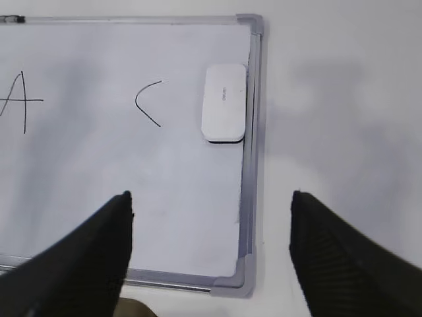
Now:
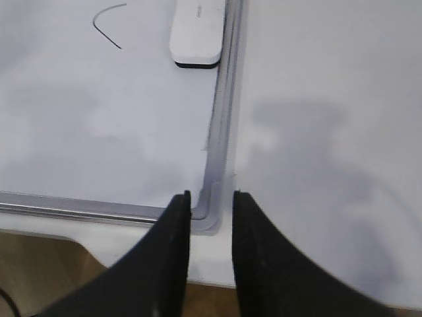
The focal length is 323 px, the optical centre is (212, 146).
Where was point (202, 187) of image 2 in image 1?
[237, 258]
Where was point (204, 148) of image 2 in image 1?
[237, 221]
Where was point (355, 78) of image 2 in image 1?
[366, 145]
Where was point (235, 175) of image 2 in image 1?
[263, 243]
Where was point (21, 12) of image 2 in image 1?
[74, 95]
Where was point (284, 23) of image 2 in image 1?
[300, 91]
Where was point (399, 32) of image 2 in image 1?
[407, 94]
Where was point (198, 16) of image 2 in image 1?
[224, 99]
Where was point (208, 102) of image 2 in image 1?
[237, 175]
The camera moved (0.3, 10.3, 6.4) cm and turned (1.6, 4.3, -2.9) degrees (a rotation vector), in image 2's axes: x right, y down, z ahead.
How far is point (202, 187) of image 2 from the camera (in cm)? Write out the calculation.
In image 1: (237, 258)
Lens distortion: small
Corrected for the turn = (237, 258) rotated by (-1.6, -4.3, 2.9) degrees = (207, 268)
Parallax in y = 268 − 187 = 81 px
Pixels from centre = 268 − 146 = 122 px
Depth = (focal length × move down − pixels from centre × move ahead) / parallax = (323 × 10.3 − 122 × 6.4) / 81 = (3326.9 − 780.8) / 81 = 2546.1 / 81 = 31.4 cm
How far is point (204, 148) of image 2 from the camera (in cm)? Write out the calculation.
In image 1: (237, 221)
Lens distortion: small
Corrected for the turn = (237, 221) rotated by (-1.6, -4.3, 2.9) degrees = (209, 231)
Parallax in y = 231 − 148 = 83 px
Pixels from centre = 231 − 146 = 85 px
Depth = (focal length × move down − pixels from centre × move ahead) / parallax = (323 × 10.3 − 85 × 6.4) / 83 = (3326.9 − 544) / 83 = 2782.9 / 83 = 33.5 cm
